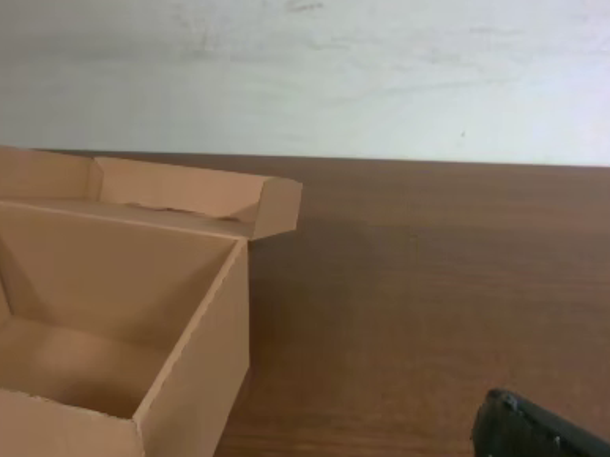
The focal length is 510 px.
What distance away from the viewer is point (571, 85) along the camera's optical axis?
1.901 ft

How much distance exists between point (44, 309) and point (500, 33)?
50.8 cm

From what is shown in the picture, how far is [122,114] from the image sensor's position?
0.62 metres

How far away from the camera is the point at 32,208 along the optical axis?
30.6cm

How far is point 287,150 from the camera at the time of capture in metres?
0.63

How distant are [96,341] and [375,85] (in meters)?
0.41

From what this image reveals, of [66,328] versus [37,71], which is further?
[37,71]

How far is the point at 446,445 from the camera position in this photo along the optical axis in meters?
0.29

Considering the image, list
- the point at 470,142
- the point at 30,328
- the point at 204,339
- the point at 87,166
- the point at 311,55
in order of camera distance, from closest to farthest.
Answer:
the point at 204,339 < the point at 30,328 < the point at 87,166 < the point at 311,55 < the point at 470,142

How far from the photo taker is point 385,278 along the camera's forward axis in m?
0.42

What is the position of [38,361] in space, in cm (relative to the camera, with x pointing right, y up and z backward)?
(-17.8, -8.9, -32.0)

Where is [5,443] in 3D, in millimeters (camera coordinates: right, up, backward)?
(-126, -91, -198)

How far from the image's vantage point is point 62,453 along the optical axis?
19.1 cm

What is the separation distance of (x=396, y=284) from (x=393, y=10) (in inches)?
11.93

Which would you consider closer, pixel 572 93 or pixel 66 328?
pixel 66 328

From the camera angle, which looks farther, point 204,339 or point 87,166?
point 87,166

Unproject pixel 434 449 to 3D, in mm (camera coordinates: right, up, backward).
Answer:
(68, -119, -284)

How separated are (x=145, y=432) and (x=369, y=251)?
0.974ft

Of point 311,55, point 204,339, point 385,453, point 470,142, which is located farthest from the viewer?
point 470,142

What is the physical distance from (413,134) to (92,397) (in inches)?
18.06

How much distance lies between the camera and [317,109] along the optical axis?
60.5cm

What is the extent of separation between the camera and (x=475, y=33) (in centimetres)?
55.7

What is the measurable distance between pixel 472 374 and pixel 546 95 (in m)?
0.37
